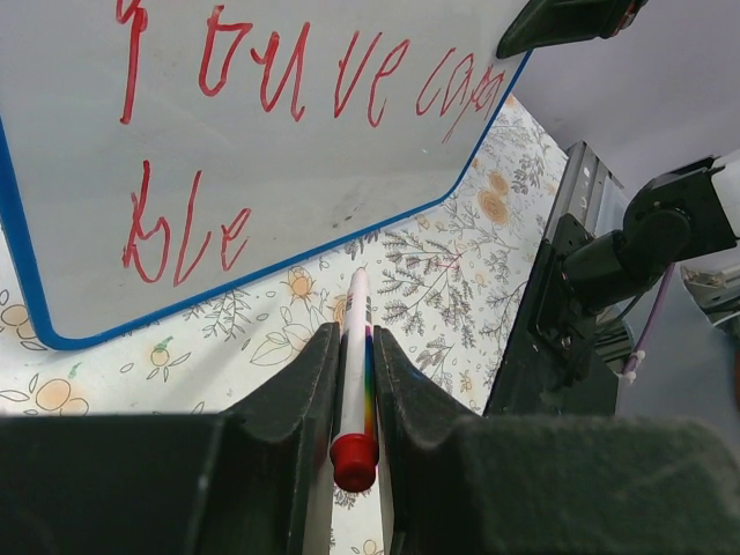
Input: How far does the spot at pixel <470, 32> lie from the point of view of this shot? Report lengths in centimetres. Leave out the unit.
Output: 22.6
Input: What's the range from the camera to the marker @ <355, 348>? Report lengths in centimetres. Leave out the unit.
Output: 13.0
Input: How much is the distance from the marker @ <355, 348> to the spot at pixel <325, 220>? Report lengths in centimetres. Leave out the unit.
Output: 13.5
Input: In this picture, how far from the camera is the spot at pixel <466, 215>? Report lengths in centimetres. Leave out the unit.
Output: 40.0
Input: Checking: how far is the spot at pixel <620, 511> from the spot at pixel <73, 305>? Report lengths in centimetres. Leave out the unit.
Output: 18.4
